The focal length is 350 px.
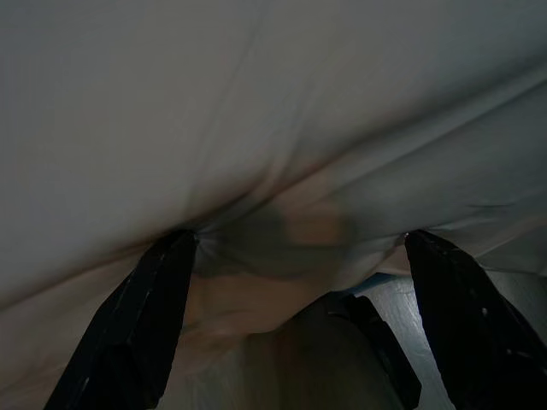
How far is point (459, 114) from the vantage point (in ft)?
0.275

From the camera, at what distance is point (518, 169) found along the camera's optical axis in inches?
3.80

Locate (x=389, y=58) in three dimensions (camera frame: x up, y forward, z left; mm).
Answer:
(30, 72, -24)

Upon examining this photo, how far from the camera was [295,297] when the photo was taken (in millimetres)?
143

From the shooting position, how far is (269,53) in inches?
2.82

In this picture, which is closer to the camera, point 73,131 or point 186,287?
point 73,131

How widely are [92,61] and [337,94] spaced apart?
5.0 centimetres

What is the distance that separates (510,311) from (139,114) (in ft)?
0.289

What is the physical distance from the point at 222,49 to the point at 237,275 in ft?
0.257

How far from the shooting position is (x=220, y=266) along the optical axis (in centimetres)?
11.9

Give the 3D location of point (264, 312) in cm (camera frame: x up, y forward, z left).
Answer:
(-4.6, 14.7, 0.4)

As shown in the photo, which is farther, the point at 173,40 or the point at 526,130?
the point at 526,130

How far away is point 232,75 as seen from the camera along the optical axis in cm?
7.3

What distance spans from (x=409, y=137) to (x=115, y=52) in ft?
0.225

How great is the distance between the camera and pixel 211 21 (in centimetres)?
6.8

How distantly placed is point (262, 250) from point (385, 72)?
0.208 feet

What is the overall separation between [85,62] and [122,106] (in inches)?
0.41

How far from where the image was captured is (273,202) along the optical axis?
9.6 centimetres

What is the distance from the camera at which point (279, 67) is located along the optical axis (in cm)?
7.3

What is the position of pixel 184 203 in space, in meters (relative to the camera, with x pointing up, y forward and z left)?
(0.000, 0.084, 0.022)

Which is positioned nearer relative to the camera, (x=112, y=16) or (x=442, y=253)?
(x=112, y=16)
